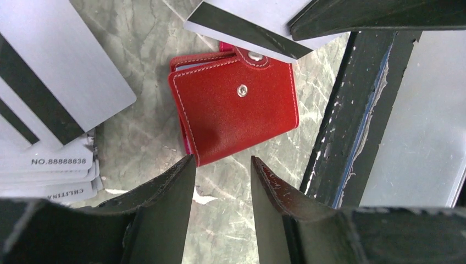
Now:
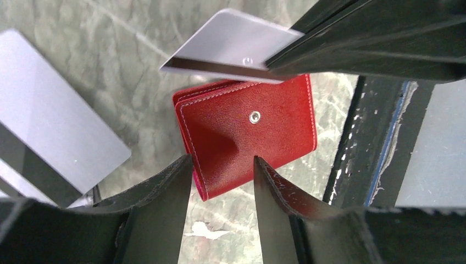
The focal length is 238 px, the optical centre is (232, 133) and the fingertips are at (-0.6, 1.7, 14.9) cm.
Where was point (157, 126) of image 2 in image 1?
[161, 80]
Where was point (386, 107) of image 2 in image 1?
[360, 99]
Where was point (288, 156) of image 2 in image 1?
[274, 130]
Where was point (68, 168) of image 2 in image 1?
[73, 102]
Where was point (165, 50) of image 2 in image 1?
[176, 7]
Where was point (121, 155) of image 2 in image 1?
[126, 99]
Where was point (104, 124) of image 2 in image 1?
[114, 66]
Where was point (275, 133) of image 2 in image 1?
[261, 107]
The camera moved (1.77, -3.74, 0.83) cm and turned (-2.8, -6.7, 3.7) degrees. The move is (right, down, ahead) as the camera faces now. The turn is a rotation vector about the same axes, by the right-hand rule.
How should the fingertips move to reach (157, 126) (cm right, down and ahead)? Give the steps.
Match in image 1: (161, 80)
Lens distortion: small
Corrected for the turn = (161, 80) rotated by (2.8, 6.7, -3.7) degrees = (186, 73)
Parallax in y = 73 - 126 = -53 px
Pixels from centre = 73 - 133 = -60 px
Depth = (focal length · move down - pixels from centre · move ahead) / parallax = (238 · (-3.74) - (-60) · 0.83) / (-53) = (-890.12 - (-49.8)) / (-53) = -840.32 / (-53) = 15.9 cm
Right of the camera = (x - centre x) · depth / focal length = (157 - 232) · 15.9 / 238 = -5.0 cm
Down from the camera = (y - centre y) · depth / focal length = (126 - 133) · 15.9 / 238 = -0.5 cm
Offset = (right, down, depth) - fingertips = (-5.0, -0.5, 15.9) - (-0.6, 1.7, 14.9) = (-4.4, -2.2, 1.0) cm
Would the fingertips close on that exact spot? no
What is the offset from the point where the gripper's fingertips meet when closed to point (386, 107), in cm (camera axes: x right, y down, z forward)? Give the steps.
Match in image 1: (360, 99)
Lens distortion: small
Corrected for the turn = (360, 99) rotated by (2.8, 6.7, -3.7) degrees = (397, 74)
Parallax in y = 74 - 107 = -33 px
Pixels from centre = 74 - 133 = -59 px
Depth = (focal length · move down - pixels from centre · move ahead) / parallax = (238 · (-3.74) - (-59) · 0.83) / (-33) = (-890.12 - (-48.97)) / (-33) = -841.15 / (-33) = 25.5 cm
Right of the camera ≈ 16.7 cm
Down from the camera ≈ -2.8 cm
Offset = (right, down, depth) - fingertips = (16.7, -2.8, 25.5) - (-0.6, 1.7, 14.9) = (17.3, -4.5, 10.6) cm
Would the fingertips close on that exact spot? no
